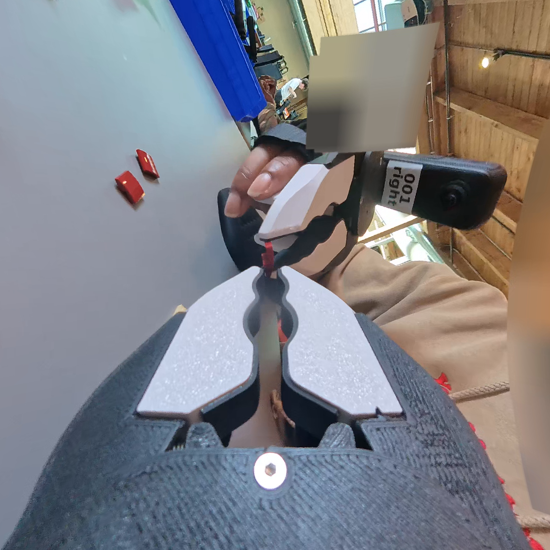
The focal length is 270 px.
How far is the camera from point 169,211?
210 mm

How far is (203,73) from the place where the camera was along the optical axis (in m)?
0.496

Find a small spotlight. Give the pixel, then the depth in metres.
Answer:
(485, 61), 3.499 metres

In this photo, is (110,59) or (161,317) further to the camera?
(110,59)

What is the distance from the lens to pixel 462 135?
4.385m

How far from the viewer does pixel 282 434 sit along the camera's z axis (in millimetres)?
238

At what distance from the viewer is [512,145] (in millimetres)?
3557

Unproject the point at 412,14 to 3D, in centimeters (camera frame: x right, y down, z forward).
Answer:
(174.6, -327.6, 359.9)

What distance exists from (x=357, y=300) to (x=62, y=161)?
0.359 m

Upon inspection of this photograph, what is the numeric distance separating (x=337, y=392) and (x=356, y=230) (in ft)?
0.562

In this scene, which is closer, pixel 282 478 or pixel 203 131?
pixel 282 478

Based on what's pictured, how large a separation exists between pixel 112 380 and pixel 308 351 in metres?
0.054

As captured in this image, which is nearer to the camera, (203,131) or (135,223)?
(135,223)

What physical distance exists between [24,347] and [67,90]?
154 mm

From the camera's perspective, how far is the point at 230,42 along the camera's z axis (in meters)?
0.609

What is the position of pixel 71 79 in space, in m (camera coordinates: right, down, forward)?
(-0.123, -0.117, 0.167)

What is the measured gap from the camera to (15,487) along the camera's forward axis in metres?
0.074

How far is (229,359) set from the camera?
0.249 ft

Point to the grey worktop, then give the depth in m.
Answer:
[57,90], 0.153 m
